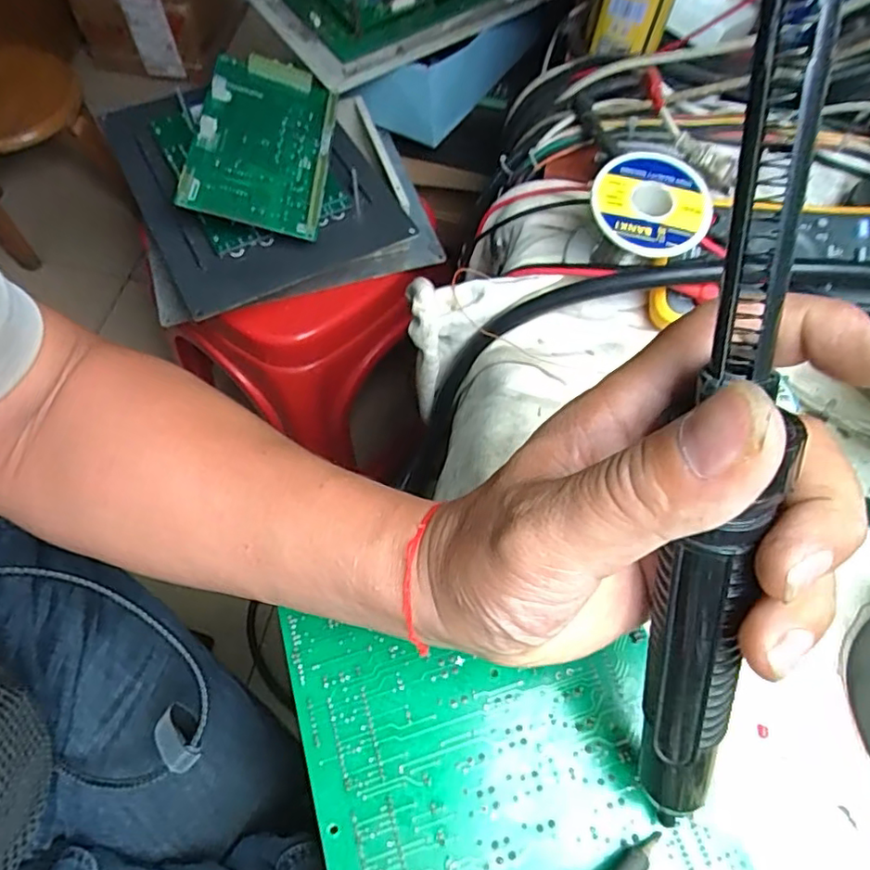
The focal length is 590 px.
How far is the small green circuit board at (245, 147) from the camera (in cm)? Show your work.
Endpoints: (290, 64), (247, 225)
Real span ≈ 15.5 cm
Span in pixels = √((290 - 247)² + (225 - 64)²) = 167 px
Depth = focal length · real span / span in pixels = 590 · 15.5 / 167 = 54.8 cm
